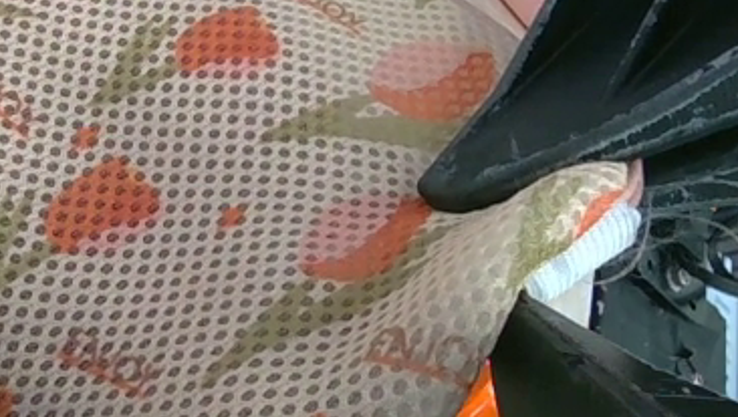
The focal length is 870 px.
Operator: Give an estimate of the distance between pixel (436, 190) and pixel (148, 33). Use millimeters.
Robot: 69 mm
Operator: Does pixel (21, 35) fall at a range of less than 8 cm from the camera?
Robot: No
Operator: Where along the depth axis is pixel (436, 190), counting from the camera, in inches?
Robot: 6.3 in
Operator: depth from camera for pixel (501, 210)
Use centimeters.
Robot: 14.9 cm
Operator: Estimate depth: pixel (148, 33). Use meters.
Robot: 0.177 m
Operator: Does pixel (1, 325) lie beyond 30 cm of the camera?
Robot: No
